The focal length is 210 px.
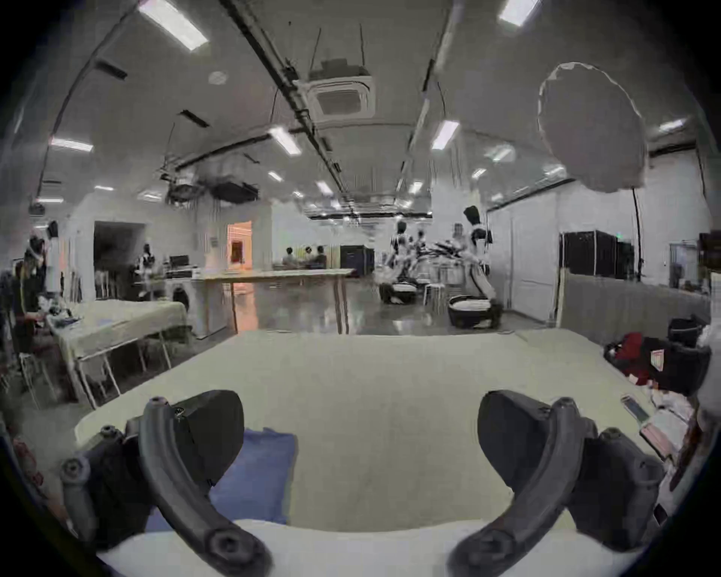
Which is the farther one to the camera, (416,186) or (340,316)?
(416,186)

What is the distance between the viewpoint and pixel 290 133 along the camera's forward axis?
3.518 m

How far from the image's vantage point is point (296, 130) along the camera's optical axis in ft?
11.459

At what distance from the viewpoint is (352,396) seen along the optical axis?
587mm

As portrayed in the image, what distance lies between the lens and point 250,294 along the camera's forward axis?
5676mm

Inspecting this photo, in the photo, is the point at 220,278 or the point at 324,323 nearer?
the point at 220,278

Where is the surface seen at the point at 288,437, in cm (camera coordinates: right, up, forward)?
(-16.7, -34.5, 40.3)

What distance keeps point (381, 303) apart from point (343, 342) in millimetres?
3271

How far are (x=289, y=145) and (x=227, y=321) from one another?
12.206ft

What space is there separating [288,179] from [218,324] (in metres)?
6.392

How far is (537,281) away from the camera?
7.636ft

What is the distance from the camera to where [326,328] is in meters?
2.807

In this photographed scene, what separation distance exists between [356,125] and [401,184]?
9.316ft

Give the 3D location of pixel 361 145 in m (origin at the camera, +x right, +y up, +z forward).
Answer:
(0.035, 4.933, 6.313)

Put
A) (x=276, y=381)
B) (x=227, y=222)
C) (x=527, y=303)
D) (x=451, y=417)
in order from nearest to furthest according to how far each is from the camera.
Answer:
(x=451, y=417), (x=276, y=381), (x=527, y=303), (x=227, y=222)

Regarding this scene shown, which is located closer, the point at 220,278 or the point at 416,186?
the point at 220,278

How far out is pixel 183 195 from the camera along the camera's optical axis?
16.629 ft

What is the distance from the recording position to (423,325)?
271.0 cm

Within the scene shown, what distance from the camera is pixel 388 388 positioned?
0.628 meters

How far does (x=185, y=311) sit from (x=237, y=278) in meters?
0.618

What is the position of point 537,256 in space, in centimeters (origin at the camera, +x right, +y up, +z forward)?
(246.0, 45.6, 230.0)

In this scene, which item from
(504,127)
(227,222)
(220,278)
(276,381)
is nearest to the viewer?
(276,381)

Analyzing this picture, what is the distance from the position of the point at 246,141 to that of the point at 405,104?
13.051 ft
